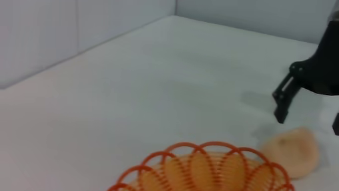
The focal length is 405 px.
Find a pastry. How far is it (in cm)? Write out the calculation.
Position in the image: (293, 151)
Endpoints: (278, 134), (313, 170)
Size in pixels = sqrt((313 - 278)^2 + (170 - 134)^2) = 50 px
Real size: about 5.4 cm
Depth = focal length * real size / size in pixels = 405 * 5.4 / 50 = 43.7 cm
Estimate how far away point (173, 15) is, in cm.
101.8
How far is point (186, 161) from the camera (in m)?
0.400
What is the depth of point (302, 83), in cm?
47.4
